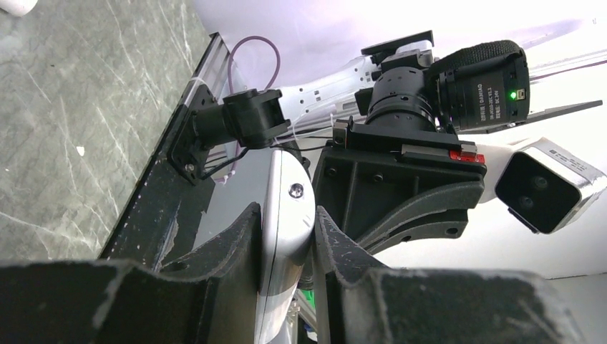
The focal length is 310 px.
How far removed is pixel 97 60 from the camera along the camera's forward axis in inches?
13.93

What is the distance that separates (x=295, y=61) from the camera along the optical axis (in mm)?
719

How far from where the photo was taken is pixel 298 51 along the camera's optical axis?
703 mm

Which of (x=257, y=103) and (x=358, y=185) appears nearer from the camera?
(x=358, y=185)

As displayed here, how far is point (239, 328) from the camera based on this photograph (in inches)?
3.20

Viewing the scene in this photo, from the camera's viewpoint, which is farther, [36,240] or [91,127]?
[91,127]

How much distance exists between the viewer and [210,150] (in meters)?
0.528

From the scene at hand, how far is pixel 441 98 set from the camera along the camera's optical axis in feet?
0.803

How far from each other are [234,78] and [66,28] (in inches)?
16.00

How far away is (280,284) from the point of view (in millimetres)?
112

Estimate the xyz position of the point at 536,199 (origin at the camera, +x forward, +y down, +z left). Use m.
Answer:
(0.186, 0.016, -0.143)

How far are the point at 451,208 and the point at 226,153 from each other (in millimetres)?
459

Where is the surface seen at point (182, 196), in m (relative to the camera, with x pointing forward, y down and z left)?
(0.444, 0.033, 0.174)

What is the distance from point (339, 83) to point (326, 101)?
0.126ft

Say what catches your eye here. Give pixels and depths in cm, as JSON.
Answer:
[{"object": "remote", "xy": [288, 178], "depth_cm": 11.2}]

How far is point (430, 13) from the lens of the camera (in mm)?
663

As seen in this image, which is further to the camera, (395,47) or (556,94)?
(556,94)

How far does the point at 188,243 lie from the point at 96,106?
0.207 metres
